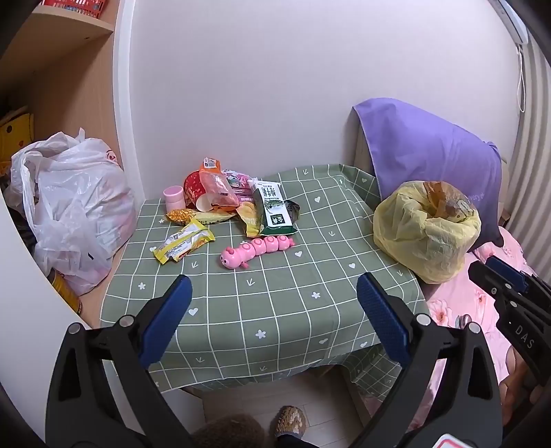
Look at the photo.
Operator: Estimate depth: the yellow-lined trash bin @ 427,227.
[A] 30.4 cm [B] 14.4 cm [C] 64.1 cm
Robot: [A] 30.4 cm
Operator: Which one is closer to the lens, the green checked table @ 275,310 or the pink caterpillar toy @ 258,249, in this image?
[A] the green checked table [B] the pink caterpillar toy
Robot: [A] the green checked table
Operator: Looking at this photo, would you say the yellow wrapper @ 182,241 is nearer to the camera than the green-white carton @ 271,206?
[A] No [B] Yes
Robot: [B] Yes
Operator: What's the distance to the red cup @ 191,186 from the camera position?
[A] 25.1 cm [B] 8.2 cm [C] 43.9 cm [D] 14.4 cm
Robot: [C] 43.9 cm
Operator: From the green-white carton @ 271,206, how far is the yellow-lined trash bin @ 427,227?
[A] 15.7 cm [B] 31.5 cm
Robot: [B] 31.5 cm
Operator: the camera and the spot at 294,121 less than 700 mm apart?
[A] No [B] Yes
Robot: [B] Yes
